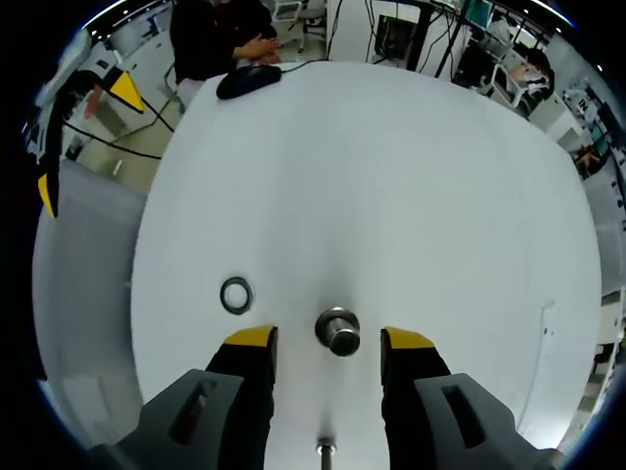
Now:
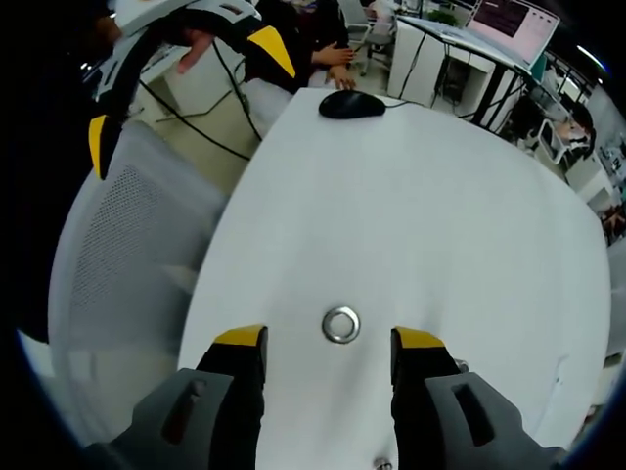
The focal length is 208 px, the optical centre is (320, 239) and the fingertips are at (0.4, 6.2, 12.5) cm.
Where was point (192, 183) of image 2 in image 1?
[119, 198]
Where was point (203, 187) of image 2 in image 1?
[128, 198]
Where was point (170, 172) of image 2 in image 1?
[98, 194]
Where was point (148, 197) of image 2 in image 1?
[87, 220]
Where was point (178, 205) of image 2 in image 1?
[109, 220]
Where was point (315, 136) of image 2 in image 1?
[216, 120]
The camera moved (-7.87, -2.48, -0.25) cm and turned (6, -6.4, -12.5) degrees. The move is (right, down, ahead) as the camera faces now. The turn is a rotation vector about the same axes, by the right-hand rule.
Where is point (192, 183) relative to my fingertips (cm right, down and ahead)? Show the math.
In image 1: (119, 198)
Lens distortion: too large to triangulate
Estimated depth ≈ 20.4 cm
Right of the camera ≈ -15.1 cm
Down from the camera ≈ -6.6 cm
From the fingertips = (right, down, depth) - fingertips = (-15.1, -6.6, 20.4) - (0.4, 6.2, 12.5) = (-15.5, -12.8, 7.9) cm
Between the fingers? no
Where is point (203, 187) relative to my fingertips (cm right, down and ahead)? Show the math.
In image 1: (128, 198)
Lens distortion: too large to triangulate
Estimated depth ≈ 21.8 cm
Right of the camera ≈ -14.1 cm
Down from the camera ≈ -6.3 cm
From the fingertips = (right, down, depth) - fingertips = (-14.1, -6.3, 21.8) - (0.4, 6.2, 12.5) = (-14.5, -12.5, 9.3) cm
Between the fingers? no
